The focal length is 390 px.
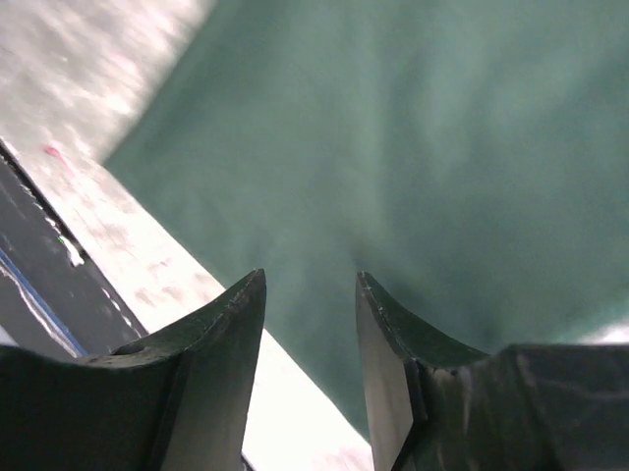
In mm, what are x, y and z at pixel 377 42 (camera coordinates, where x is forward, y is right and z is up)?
(175, 25, 87)

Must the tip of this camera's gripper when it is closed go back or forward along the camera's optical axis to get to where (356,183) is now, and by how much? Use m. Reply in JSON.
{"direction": "forward", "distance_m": 0.050}

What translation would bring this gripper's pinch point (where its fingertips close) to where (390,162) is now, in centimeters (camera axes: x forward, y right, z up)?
(4.1, 3.9, 5.3)

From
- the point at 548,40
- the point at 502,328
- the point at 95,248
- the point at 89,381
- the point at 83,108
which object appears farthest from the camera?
the point at 95,248

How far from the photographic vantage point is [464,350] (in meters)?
0.076

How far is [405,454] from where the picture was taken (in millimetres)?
69

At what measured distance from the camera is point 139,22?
202 mm

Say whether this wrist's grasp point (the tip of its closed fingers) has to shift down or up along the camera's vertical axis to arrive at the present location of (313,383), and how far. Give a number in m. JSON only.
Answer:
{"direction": "down", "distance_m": 0.079}

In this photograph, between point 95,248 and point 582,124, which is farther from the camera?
point 95,248

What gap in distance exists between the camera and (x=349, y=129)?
191mm

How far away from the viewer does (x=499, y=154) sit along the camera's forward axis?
0.175m

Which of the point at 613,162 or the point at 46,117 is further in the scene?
the point at 46,117

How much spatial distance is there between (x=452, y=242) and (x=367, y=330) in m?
0.104

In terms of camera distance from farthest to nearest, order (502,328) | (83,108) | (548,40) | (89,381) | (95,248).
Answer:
1. (95,248)
2. (83,108)
3. (502,328)
4. (548,40)
5. (89,381)

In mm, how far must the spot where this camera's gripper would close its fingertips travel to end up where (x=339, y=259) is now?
68

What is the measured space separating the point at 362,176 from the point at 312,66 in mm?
59

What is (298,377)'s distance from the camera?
0.825ft

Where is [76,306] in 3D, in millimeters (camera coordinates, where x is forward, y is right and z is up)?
(283, -182, -54)

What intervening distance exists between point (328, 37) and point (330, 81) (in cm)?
2.0

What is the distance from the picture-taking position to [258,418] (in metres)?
0.273

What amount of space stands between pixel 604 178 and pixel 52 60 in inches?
11.71

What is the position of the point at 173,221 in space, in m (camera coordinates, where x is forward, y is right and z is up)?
(0.237, -0.091, 0.007)

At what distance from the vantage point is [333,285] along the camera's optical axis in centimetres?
22.2

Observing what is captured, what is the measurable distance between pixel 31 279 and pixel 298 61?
25.6 centimetres

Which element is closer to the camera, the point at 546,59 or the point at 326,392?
the point at 546,59

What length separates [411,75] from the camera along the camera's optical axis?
0.175 metres
